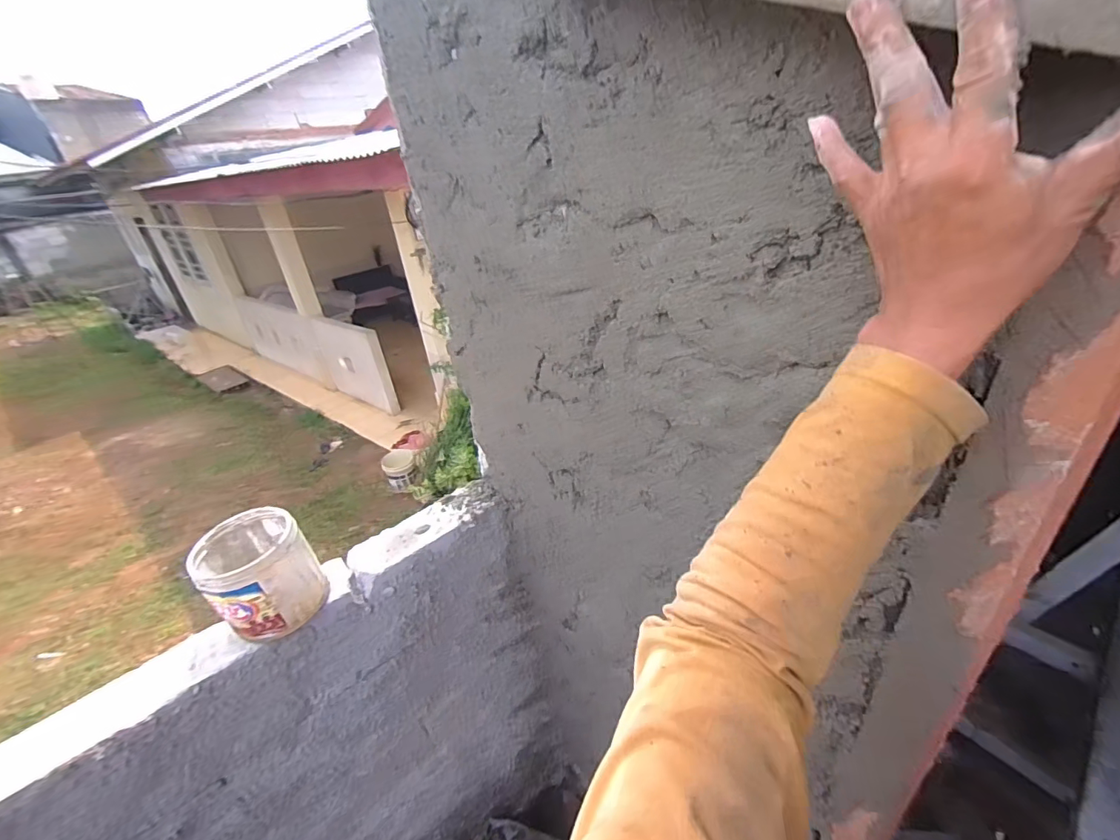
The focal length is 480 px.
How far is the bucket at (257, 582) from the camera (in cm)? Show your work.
Opposite edges: (225, 520), (292, 632)
Actual size ≈ 20.6 cm
Apparent size = √((292 − 225)² + (632 − 520)²) = 131 px
Depth = focal length × actual size / apparent size = 480 × 20.6 / 131 = 75.5 cm
